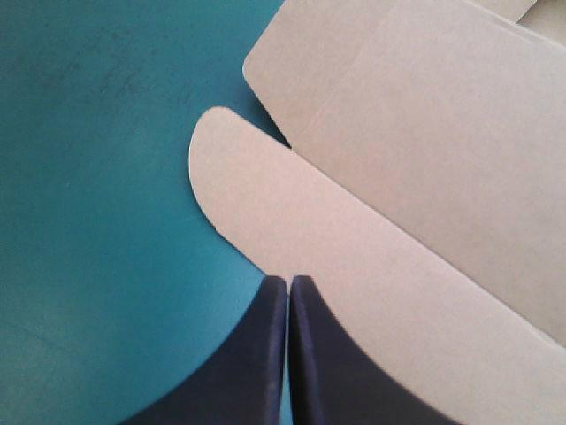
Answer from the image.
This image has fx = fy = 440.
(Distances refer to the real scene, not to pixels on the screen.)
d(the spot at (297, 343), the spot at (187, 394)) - 3cm.
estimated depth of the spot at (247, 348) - 8cm.
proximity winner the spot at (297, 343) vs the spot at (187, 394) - The spot at (187, 394).
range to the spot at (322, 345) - 8cm.
